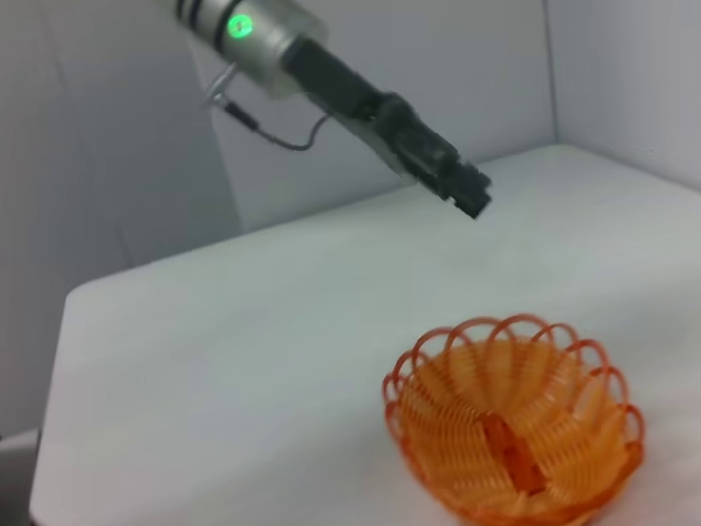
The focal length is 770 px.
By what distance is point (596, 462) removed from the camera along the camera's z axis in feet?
1.29

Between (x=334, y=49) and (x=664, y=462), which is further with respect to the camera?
(x=334, y=49)

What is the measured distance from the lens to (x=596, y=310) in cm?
56.3

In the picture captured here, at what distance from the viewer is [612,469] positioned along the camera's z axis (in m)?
0.37

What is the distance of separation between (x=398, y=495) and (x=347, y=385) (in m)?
0.13

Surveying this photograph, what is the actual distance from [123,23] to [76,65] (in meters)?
0.09

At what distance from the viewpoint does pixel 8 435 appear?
4.468 feet

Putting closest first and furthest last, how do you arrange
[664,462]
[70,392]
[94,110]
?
[664,462], [70,392], [94,110]

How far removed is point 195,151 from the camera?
123.5cm

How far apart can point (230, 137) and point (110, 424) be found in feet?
1.31

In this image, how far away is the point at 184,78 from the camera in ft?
3.90

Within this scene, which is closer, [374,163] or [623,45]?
[623,45]

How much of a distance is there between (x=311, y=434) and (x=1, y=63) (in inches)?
34.96

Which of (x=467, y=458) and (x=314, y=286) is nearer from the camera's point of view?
(x=467, y=458)

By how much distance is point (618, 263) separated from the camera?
2.042ft

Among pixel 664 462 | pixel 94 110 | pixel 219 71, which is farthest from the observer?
pixel 94 110

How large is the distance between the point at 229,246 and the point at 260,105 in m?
0.16

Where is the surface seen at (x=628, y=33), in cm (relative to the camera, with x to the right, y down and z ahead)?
(26.9, -22.1, 75.6)

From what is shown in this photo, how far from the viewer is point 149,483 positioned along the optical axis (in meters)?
0.49

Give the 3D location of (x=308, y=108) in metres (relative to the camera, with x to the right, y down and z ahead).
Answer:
(-0.046, -0.173, 0.870)

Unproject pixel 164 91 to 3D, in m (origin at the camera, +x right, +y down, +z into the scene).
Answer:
(-0.282, -0.260, 1.190)

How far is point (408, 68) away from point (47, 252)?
70.0 cm

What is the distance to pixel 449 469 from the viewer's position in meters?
0.42
